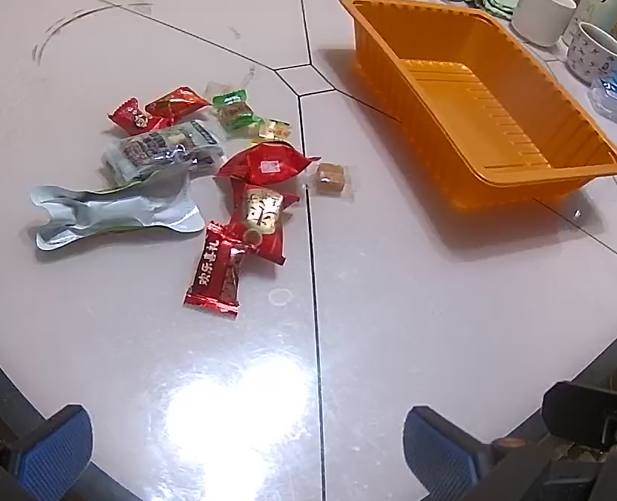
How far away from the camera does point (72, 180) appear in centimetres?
38.1

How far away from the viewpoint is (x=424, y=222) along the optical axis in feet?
1.452

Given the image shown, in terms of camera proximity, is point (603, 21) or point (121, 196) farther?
point (603, 21)

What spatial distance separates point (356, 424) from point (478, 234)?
0.211 meters

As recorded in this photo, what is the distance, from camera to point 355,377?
342mm

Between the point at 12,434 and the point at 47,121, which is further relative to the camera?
the point at 47,121

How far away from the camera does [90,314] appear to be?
1.052 ft

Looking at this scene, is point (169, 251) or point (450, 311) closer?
point (169, 251)

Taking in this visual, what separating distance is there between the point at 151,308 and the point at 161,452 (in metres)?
0.094

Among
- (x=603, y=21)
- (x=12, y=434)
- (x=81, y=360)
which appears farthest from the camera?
(x=603, y=21)

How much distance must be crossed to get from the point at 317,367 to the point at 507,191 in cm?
23.0

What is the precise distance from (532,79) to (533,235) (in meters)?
0.198

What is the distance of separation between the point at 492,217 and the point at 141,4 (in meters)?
0.434

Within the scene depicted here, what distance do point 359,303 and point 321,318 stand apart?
3.2 centimetres

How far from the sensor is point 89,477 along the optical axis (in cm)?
26.1

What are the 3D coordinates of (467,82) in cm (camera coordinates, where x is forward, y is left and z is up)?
(60.5, -18.7, 19.5)

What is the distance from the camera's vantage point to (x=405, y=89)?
472 mm

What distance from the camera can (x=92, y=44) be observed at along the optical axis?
1.615 feet

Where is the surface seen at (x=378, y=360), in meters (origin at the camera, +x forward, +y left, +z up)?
(0.353, -0.046, -0.071)

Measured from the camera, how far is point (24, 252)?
0.334 meters

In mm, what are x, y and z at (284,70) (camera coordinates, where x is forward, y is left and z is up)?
(531, 21, 179)

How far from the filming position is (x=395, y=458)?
0.314 meters

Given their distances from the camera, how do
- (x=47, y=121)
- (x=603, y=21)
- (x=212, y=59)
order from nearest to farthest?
1. (x=47, y=121)
2. (x=212, y=59)
3. (x=603, y=21)
